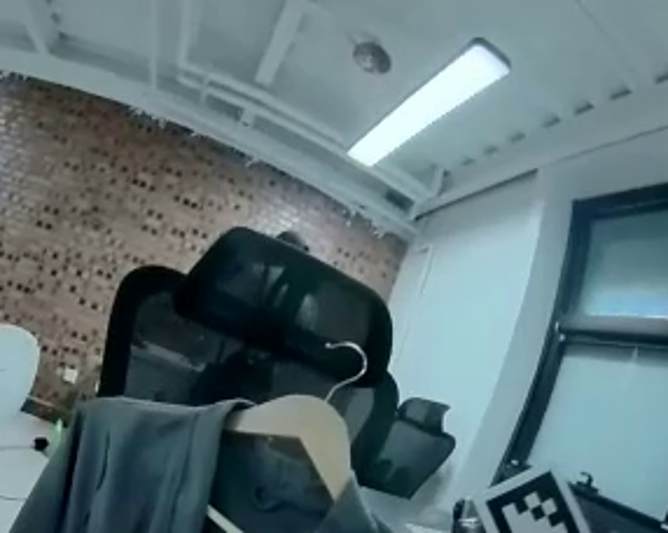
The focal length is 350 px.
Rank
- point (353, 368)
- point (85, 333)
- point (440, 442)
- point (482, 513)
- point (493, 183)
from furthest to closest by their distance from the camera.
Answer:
point (493, 183), point (85, 333), point (440, 442), point (353, 368), point (482, 513)

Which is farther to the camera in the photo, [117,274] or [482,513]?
[117,274]

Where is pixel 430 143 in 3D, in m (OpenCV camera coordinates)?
(0.724, -0.924, 2.776)

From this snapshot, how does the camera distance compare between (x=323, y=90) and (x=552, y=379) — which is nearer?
(x=552, y=379)

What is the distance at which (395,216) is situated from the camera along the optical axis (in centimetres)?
315.8

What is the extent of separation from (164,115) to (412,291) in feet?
7.663

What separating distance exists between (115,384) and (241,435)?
27.6 centimetres

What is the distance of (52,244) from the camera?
6.863 ft

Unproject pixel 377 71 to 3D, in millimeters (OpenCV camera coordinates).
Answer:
(241, -998, 1859)

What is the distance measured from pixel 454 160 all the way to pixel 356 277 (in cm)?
118.9

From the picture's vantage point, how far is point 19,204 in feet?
6.689

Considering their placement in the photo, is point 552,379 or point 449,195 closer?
point 552,379

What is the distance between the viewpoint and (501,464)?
1704 mm

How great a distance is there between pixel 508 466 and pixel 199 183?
2746 mm

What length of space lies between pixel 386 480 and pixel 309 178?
2.282 metres

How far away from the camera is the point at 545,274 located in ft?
6.596

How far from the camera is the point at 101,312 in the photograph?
215.2 centimetres

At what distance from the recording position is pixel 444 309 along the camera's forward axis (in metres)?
2.448

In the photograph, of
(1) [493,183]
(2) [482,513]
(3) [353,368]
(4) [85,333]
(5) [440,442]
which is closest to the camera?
(2) [482,513]

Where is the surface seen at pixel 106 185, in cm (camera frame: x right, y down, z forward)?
(-159.5, -68.6, 233.4)

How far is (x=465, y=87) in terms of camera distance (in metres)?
1.696

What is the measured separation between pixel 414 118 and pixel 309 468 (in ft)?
6.682

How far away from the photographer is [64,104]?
7.584ft
